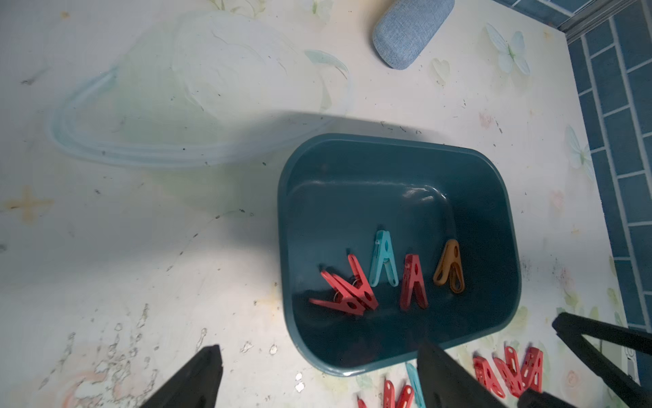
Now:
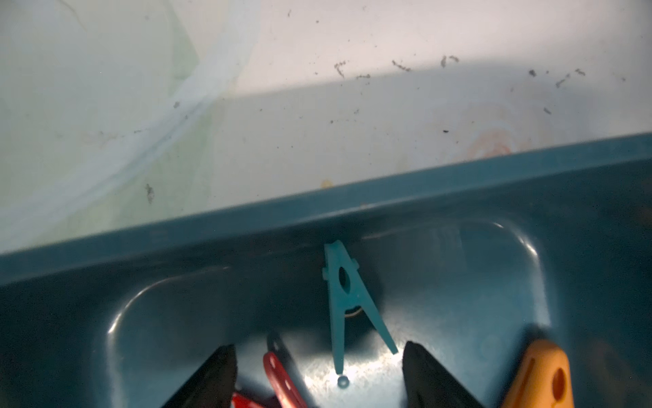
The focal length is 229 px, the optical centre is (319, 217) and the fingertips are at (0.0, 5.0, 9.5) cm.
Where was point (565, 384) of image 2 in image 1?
[458, 251]
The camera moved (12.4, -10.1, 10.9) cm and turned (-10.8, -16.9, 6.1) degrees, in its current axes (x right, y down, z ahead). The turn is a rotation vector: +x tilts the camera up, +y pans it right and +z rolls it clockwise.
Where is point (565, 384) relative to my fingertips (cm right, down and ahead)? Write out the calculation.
In image 1: (458, 251)
Lens distortion: small
With the camera's turn undone = (458, 251) rotated by (10.8, 16.9, -6.1) degrees = (575, 187)
Shift in y = 187 - 384 = -197 px
Pixels from centre = 187 - 217 = -30 px
Depth = (focal length * move down - pixels from centre * move ahead) / shift = (229 * (-10.1) - (-30) * 10.9) / (-197) = (-2312.9 - (-327)) / (-197) = -1985.9 / (-197) = 10.1 cm
Right of the camera: about 11.0 cm
Down from the camera: about 6.9 cm
From the fingertips = (right, down, depth) - fingertips = (11.0, 6.9, 10.1) - (0.0, 5.0, 9.5) = (11.0, 1.9, 0.6) cm
Between the fingers? no
